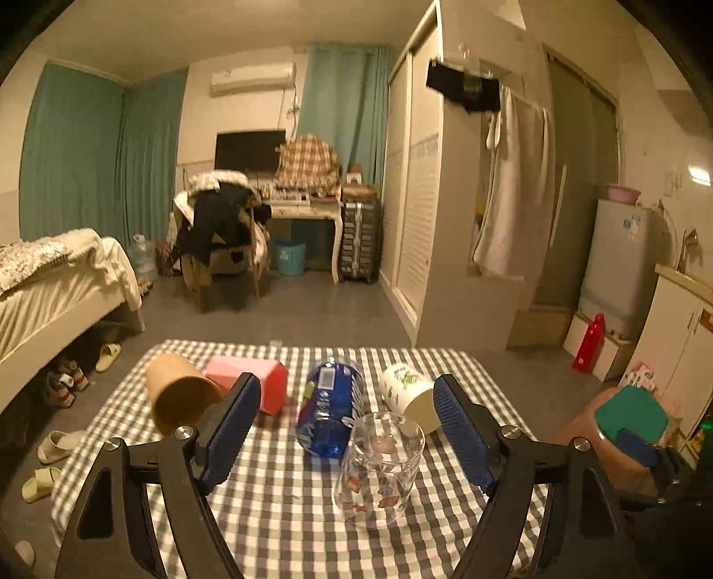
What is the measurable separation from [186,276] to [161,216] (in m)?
1.43

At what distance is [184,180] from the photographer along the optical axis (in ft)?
7.81

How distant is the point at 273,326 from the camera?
1616 mm

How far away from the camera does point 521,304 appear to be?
54.46 inches

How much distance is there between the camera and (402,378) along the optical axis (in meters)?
0.31

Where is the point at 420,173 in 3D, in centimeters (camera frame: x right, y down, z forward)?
(45.3, -80.6, 151.4)

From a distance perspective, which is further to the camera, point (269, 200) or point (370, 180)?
point (370, 180)

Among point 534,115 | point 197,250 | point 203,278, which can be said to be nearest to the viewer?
point 534,115

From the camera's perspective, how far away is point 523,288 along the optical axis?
1.33 meters

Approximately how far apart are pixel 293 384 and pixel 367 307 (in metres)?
1.62

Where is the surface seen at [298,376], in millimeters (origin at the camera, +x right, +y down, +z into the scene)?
(-70, 104, 385)

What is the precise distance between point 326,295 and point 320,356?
1.73 metres

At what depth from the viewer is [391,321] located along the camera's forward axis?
178.2cm

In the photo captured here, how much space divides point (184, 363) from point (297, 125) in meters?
2.71

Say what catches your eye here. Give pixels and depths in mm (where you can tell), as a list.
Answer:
- pink box (271, 387): 296 mm
- brown paper cup (178, 396): 286 mm
- clear glass cup (378, 467)
- white paper cup (411, 396): 275 mm
- blue bottle (332, 409): 244 mm
- checked tablecloth (276, 503): 198 mm

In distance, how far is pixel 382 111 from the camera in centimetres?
219.3

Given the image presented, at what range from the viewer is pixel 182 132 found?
7.108 feet

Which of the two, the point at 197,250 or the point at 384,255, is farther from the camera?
the point at 384,255
